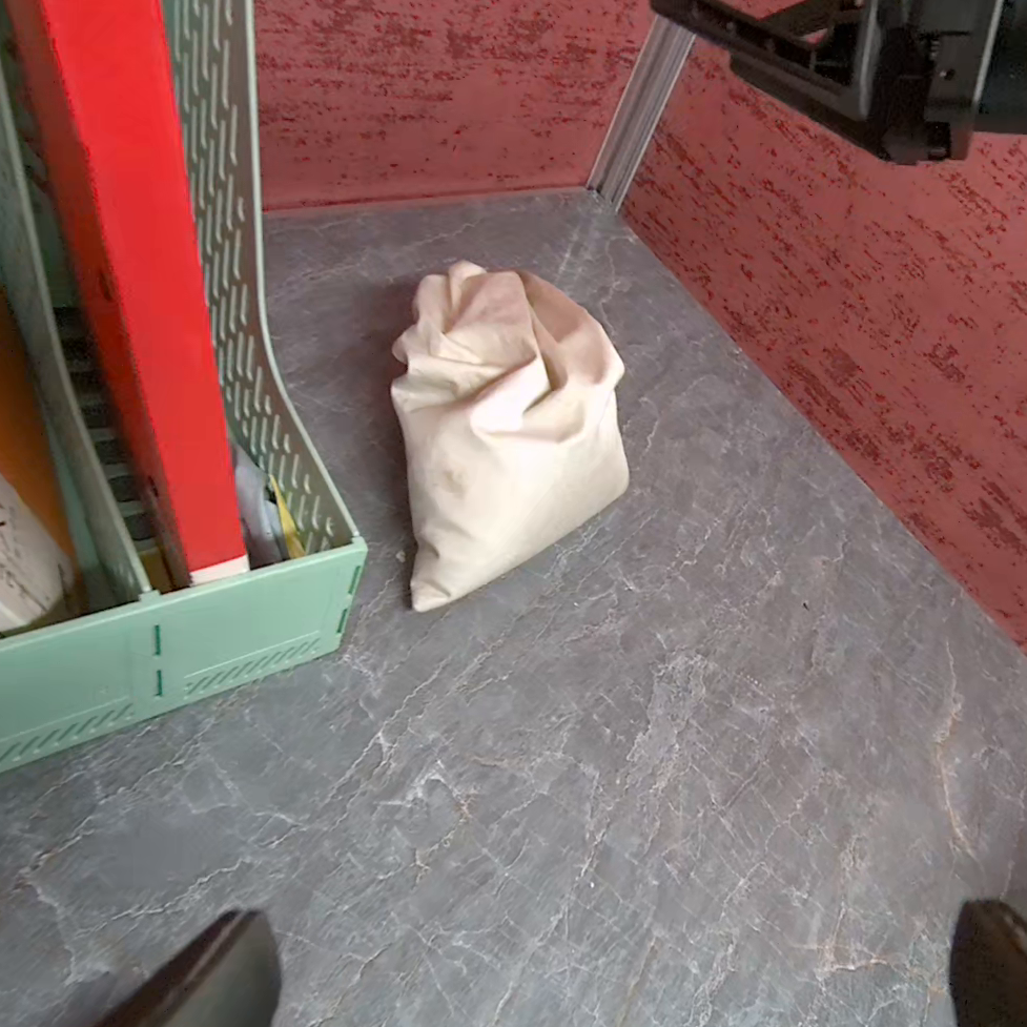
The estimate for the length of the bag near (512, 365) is 16.9 cm.
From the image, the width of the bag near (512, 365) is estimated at 11.8 cm.
